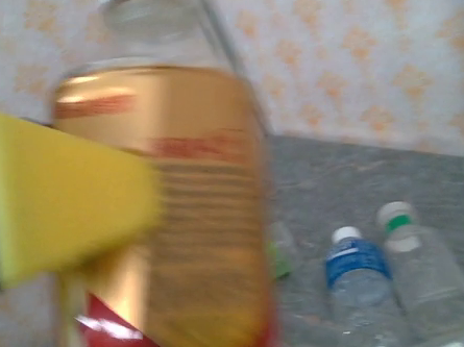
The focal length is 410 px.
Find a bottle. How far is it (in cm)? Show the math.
Position in the image: (435, 291)
Edges: (394, 279), (451, 254)
Size in the image = √((451 − 394)² + (279 − 254)²) = 62 px
Real size ≈ 5.7 cm
Depth = focal length × real size / size in the image = 410 × 5.7 / 62 = 37.7 cm
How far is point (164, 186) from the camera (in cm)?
9.5
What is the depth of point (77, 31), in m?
0.658
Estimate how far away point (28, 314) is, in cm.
74.5
